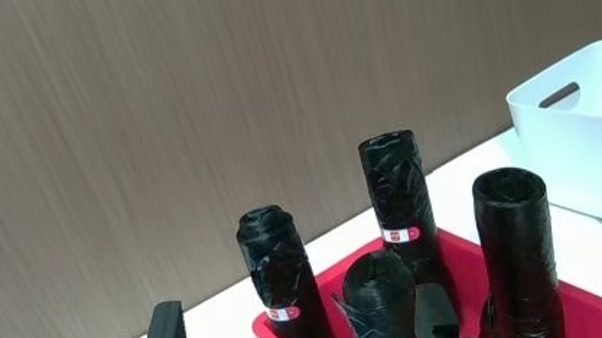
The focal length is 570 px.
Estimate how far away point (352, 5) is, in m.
0.624
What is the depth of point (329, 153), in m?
0.647
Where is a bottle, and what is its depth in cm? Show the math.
Pixel: (269, 240)
Edges: (266, 312), (318, 294)
Size in pixels = √((318 − 266)² + (312 − 294)²) = 55 px
Real size ≈ 3.9 cm
Distance from the camera = focal length × real size ÷ size in pixels = 570 × 3.9 ÷ 55 = 40.4 cm
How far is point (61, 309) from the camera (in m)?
0.541
